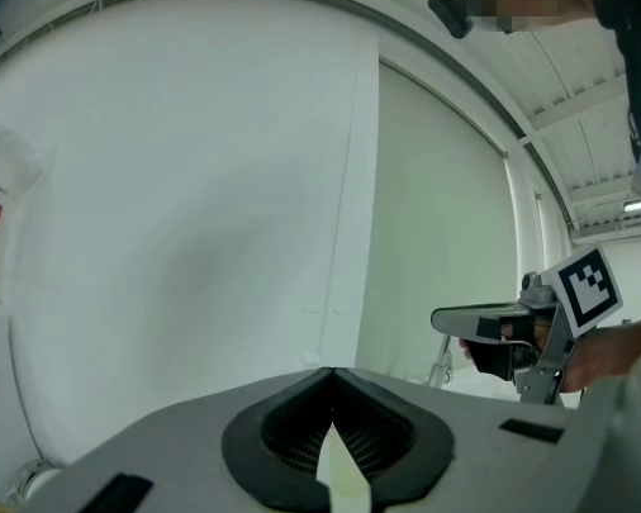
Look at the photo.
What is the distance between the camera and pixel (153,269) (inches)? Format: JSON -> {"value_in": 13.2}
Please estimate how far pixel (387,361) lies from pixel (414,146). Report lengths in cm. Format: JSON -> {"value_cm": 102.8}
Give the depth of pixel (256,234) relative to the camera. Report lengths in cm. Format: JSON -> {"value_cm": 40.9}
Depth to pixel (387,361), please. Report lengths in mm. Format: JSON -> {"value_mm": 634}
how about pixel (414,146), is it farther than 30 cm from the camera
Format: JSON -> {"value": true}
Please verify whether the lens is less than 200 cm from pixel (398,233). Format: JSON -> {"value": true}
